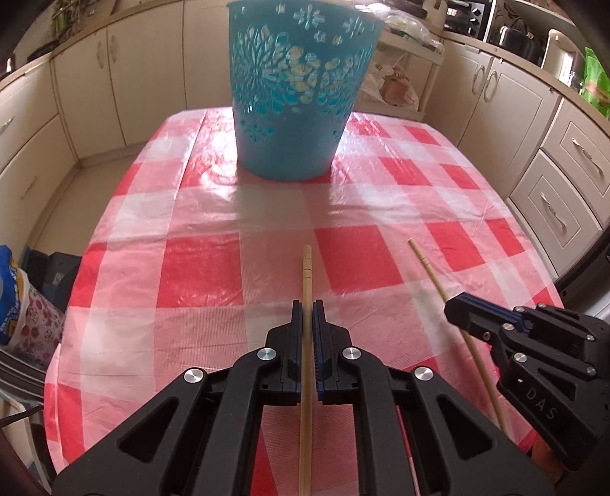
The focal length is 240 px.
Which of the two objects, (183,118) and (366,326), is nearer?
(366,326)

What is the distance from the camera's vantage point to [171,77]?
663 mm

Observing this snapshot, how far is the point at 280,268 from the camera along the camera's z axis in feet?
0.492

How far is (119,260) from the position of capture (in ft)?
0.427

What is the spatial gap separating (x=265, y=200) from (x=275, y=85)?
0.303ft

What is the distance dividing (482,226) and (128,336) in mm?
338

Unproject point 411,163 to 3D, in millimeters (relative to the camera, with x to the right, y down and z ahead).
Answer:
(140, -109, 267)

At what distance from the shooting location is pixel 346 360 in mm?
74

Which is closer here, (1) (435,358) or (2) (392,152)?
(1) (435,358)

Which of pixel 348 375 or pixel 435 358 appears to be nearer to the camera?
pixel 348 375

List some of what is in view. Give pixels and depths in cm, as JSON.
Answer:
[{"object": "blue perforated basket", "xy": [297, 95], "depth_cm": 13.7}, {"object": "checked worktop", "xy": [198, 267], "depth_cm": 14.1}]

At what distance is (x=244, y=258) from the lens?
0.151 meters

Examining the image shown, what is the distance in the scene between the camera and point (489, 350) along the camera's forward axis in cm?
12.3

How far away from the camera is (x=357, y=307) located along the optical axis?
139 mm

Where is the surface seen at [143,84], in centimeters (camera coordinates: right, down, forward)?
(-68.4, -69.6, 63.7)

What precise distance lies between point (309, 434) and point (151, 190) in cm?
21.9

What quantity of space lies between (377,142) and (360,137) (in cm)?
2.5

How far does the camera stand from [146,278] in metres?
0.128
